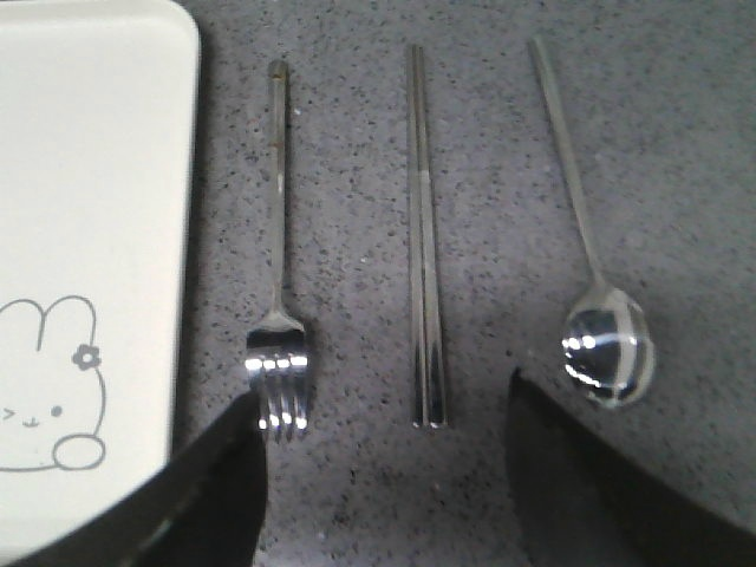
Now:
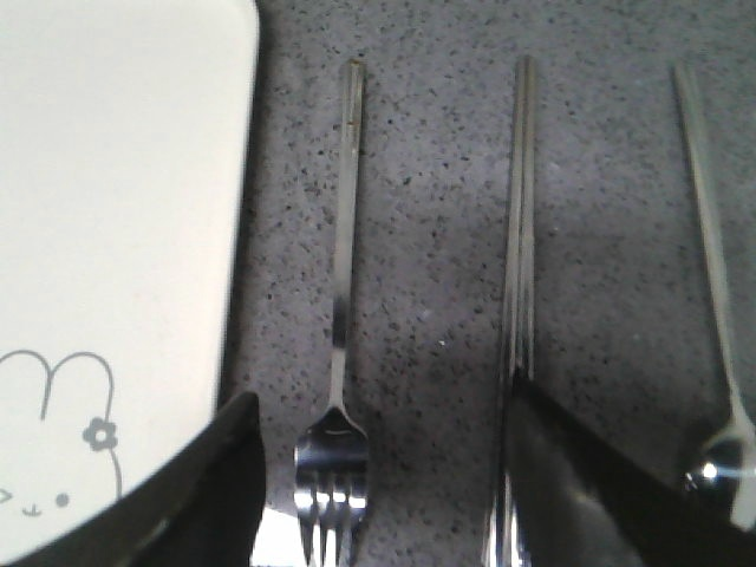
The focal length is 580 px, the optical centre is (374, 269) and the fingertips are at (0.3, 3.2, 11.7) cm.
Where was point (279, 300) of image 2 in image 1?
[229, 242]
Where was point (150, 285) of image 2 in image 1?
[122, 240]
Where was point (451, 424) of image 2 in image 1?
[376, 321]
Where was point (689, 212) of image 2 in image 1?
[551, 143]
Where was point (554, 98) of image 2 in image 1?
[438, 72]
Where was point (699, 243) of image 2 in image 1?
[561, 164]
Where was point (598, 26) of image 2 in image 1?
[468, 18]
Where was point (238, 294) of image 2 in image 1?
[194, 241]
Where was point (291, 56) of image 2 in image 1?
[228, 62]
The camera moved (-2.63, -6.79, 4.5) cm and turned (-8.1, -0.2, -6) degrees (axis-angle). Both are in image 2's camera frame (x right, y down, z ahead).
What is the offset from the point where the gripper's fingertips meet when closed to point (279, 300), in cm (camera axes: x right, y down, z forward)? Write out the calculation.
Same point in image 1: (229, 242)
Lens distortion: small
Without the rotation = (229, 242) rotated by (8.1, 0.2, 6) degrees = (236, 144)
Parallax in y = 144 − 300 = -156 px
Pixels from centre = 144 − 269 = -125 px
Depth = (focal length × move down − pixels from centre × move ahead) ÷ parallax = (580 × (-6.79) − (-125) × 4.5) ÷ (-156) = (-3938.2 − (-562.5)) ÷ (-156) = -3375.7 ÷ (-156) = 21.6 cm
Right of the camera = (x − centre x) × depth ÷ focal length = (279 − 374) × 21.6 ÷ 580 = -3.5 cm
Down from the camera = (y − centre y) × depth ÷ focal length = (300 − 269) × 21.6 ÷ 580 = 1.2 cm
From the fingertips = (right, down, depth) − fingertips = (-3.5, 1.2, 21.6) − (0.3, 3.2, 11.7) = (-3.8, -2.0, 9.9) cm
Between the fingers? no
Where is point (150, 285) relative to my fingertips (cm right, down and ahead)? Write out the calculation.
Same point in image 1: (122, 240)
Lens distortion: small
Without the rotation = (122, 240) rotated by (8.1, 0.2, 6) degrees = (128, 130)
Parallax in y = 130 − 285 = -155 px
Pixels from centre = 130 − 269 = -139 px
Depth = (focal length × move down − pixels from centre × move ahead) ÷ parallax = (580 × (-6.79) − (-139) × 4.5) ÷ (-155) = (-3938.2 − (-625.5)) ÷ (-155) = -3312.7 ÷ (-155) = 21.4 cm
Right of the camera = (x − centre x) × depth ÷ focal length = (150 − 374) × 21.4 ÷ 580 = -8.3 cm
Down from the camera = (y − centre y) × depth ÷ focal length = (285 − 269) × 21.4 ÷ 580 = 0.6 cm
From the fingertips = (right, down, depth) − fingertips = (-8.3, 0.6, 21.4) − (0.3, 3.2, 11.7) = (-8.6, -2.6, 9.7) cm
Between the fingers? no
